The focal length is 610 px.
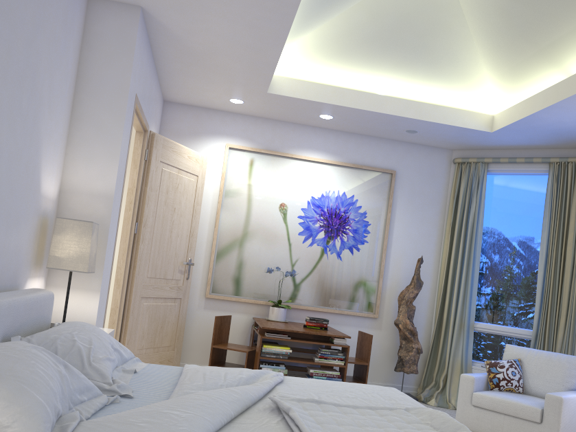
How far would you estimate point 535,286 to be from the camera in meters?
5.54

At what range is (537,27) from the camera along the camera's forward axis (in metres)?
4.24

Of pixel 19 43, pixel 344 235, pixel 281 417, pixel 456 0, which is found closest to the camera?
pixel 281 417

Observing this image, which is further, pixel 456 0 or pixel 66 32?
pixel 456 0

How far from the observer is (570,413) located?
4.11 metres

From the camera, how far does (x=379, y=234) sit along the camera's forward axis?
5.96 metres

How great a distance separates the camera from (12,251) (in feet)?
9.25

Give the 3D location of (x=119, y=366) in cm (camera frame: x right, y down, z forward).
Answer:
(-76, 68, 273)

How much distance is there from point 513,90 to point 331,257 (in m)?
2.20

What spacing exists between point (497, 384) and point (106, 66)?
3.56 metres

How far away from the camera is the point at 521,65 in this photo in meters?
4.71

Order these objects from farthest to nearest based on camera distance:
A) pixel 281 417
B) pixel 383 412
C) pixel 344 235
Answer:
pixel 344 235 > pixel 383 412 > pixel 281 417

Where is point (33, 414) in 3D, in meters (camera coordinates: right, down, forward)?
(-0.62, 0.48, 1.47)

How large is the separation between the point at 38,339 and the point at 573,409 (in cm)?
357

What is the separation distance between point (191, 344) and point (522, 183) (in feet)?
11.4

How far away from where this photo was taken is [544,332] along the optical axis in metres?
5.32

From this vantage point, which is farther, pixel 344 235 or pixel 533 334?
pixel 344 235

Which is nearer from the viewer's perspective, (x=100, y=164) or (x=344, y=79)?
(x=100, y=164)

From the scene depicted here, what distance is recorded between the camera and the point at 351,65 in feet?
16.8

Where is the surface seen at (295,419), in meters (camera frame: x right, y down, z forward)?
(0.02, 0.66, 1.93)

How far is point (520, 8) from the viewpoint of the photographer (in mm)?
4220

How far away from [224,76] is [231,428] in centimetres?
338

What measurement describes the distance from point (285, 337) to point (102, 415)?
2.99 metres
